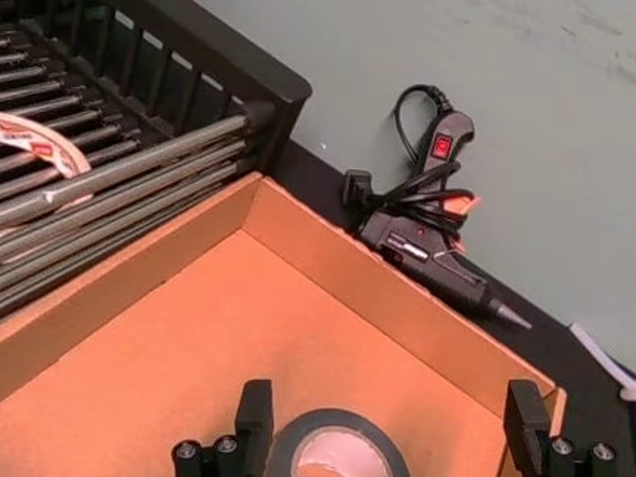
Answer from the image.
Depth reading at the silver tape at (339,467)?
(A) 50.3 cm (B) 17.4 cm (C) 24.8 cm (D) 35.3 cm
(C) 24.8 cm
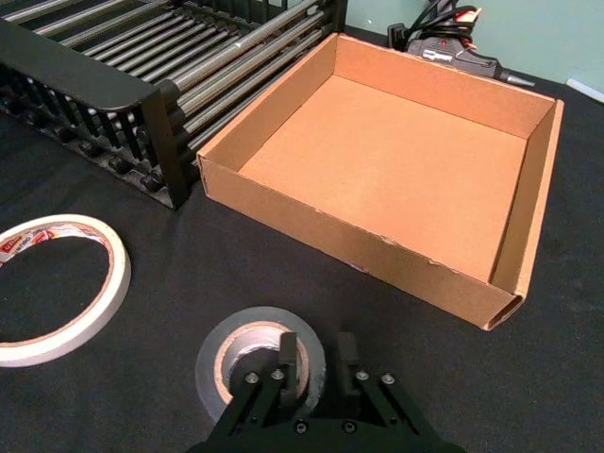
Depth reading at the black box at (86,79)?
(A) 12.6 cm (B) 29.9 cm (C) 46.1 cm (D) 19.4 cm
(D) 19.4 cm
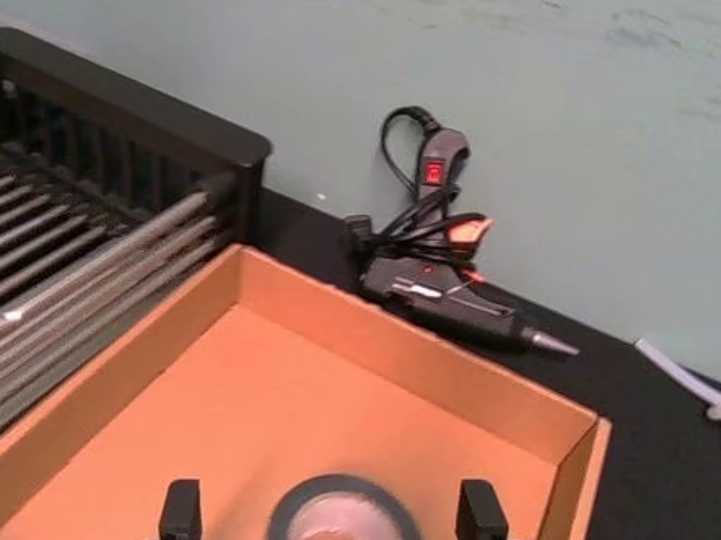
Depth reading at the spot at pixel (544,475)?
(A) 113.7 cm (B) 30.6 cm (C) 47.4 cm (D) 73.4 cm
(B) 30.6 cm
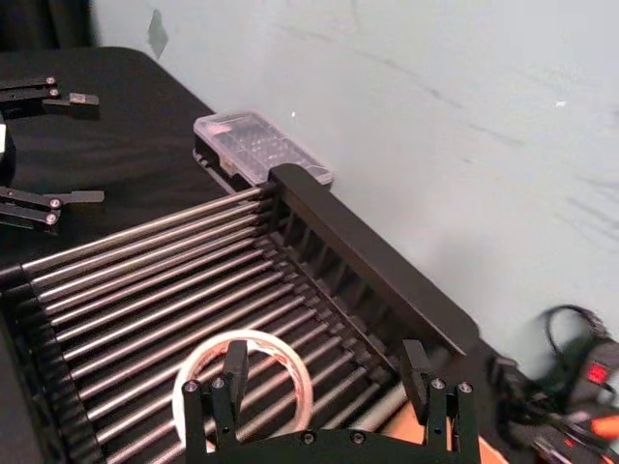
Depth reading at the spot at pixel (181,334)?
(A) 6.4 cm (B) 17.9 cm (C) 29.9 cm (D) 10.7 cm
(C) 29.9 cm
